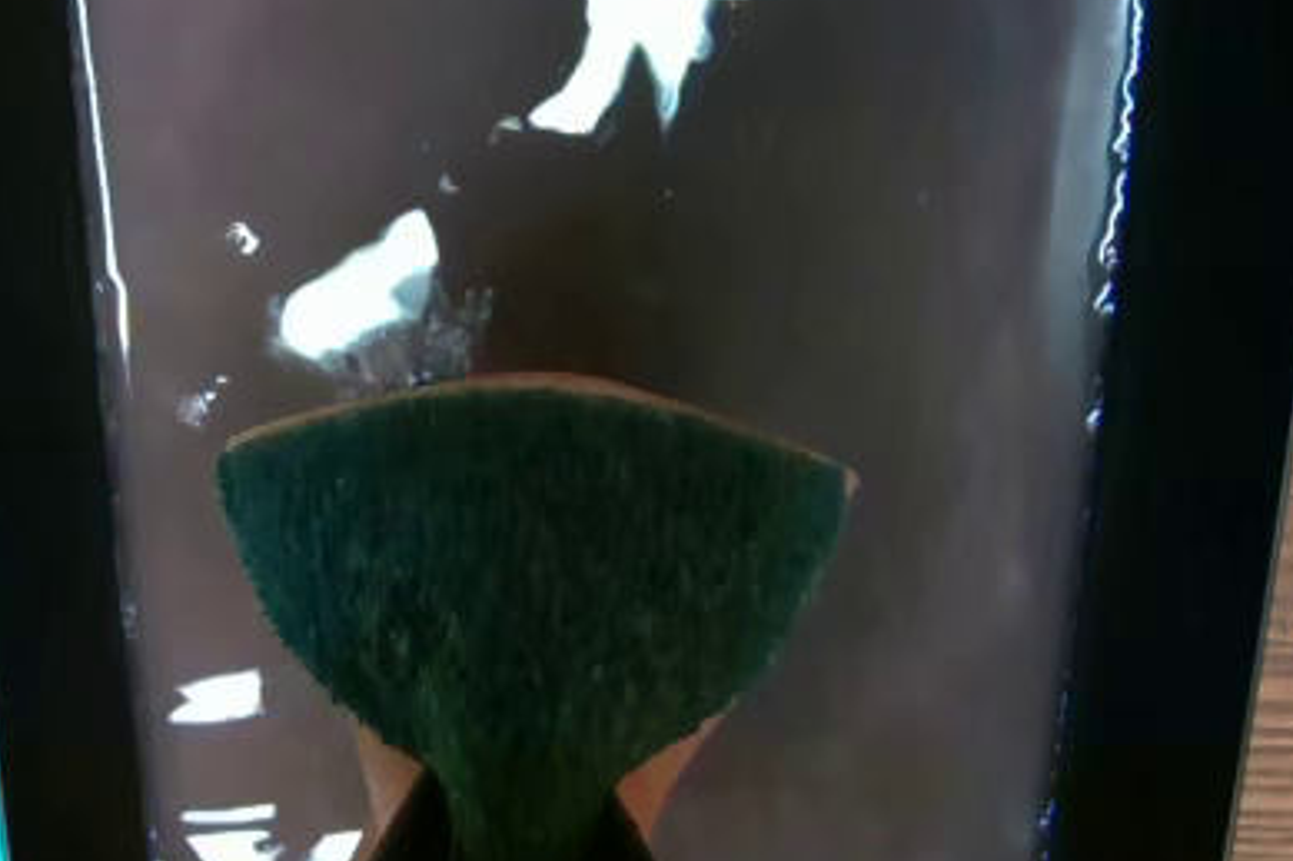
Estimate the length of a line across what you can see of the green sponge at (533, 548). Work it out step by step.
Physical size ~ 3.7 cm
Edge pixels: (385, 400), (702, 717)
Size in the image = sqrt((702 - 385)**2 + (717 - 400)**2) = 448 px
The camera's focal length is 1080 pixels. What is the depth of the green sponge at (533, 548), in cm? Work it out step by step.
Depth = focal length * physical size / size in the image = 1080 * 3.7 / 448 = 8.9 cm
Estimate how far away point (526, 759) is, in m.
0.080
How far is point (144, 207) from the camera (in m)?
0.180
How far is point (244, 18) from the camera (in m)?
0.173
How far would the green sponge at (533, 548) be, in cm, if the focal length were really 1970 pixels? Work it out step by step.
Depth = focal length * physical size / size in the image = 1970 * 3.7 / 448 = 16.3 cm
